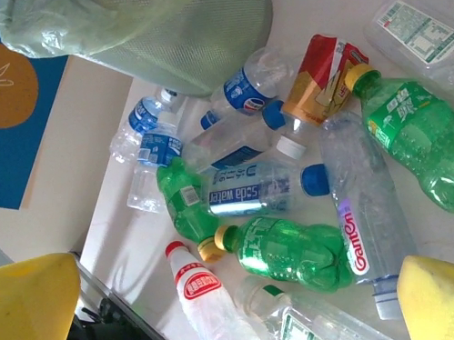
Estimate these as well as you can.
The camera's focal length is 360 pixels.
**Suppose the cap located at (313, 176) is dragged straight away from the small green bottle located at (179, 185). Which way does it move in the camera's view, left or right?**
Right.

**If the small green bottle located at (179, 185) were knocked directly away from the cap located at (313, 176), would it slide toward the left or right edge of the picture?**
Left.

